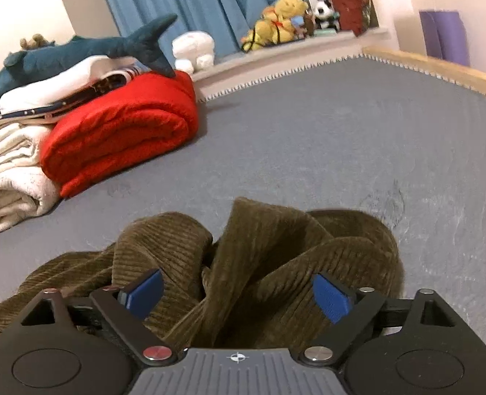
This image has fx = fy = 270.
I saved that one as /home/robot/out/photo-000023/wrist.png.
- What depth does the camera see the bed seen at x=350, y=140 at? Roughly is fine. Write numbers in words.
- Fifty-two centimetres.
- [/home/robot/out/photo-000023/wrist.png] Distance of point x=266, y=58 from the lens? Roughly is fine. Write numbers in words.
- One hundred twenty-one centimetres.
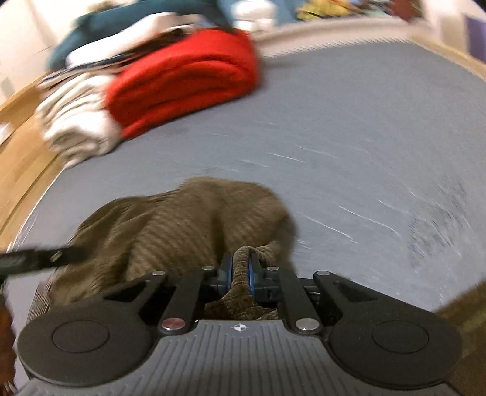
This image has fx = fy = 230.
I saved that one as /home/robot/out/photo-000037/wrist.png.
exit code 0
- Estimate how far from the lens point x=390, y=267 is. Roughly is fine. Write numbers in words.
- Nineteen centimetres.
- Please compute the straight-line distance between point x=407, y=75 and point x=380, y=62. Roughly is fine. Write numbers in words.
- Fourteen centimetres.
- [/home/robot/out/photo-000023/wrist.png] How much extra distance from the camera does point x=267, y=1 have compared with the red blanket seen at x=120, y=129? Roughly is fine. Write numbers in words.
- Seventy-nine centimetres.
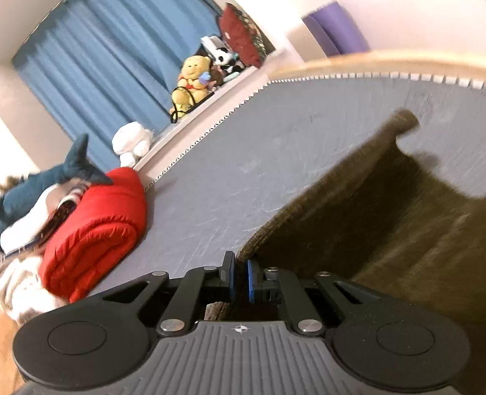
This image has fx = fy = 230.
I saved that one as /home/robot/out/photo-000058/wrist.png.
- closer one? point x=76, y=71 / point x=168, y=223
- Point x=168, y=223.
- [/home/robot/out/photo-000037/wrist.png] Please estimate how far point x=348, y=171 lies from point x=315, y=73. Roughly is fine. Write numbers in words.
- Fifty-one centimetres.
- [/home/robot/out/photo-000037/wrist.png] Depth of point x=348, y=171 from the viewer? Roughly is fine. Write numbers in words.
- Thirty-one centimetres.
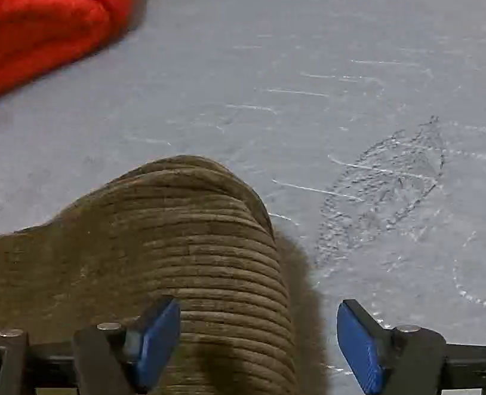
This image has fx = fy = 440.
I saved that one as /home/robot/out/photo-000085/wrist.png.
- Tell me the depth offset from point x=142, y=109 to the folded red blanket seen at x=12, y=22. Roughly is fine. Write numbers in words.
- Twelve centimetres.
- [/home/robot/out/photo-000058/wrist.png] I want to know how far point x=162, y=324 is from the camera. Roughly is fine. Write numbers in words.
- Six centimetres.
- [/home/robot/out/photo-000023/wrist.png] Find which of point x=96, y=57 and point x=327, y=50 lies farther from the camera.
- Point x=327, y=50.
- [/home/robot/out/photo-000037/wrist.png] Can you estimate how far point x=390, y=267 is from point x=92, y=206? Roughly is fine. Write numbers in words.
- Sixty-nine centimetres.
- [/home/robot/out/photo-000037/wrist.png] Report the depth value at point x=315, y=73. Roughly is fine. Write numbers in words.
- Sixty-three centimetres.
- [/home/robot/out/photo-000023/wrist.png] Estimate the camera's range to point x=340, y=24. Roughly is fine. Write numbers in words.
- One hundred nineteen centimetres.
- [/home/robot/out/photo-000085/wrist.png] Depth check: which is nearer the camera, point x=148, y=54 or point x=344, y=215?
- Point x=344, y=215.
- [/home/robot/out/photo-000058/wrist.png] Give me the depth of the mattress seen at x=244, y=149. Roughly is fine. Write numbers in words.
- Seventy-two centimetres.
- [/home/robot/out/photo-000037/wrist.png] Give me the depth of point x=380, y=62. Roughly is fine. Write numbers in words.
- Fifty-five centimetres.
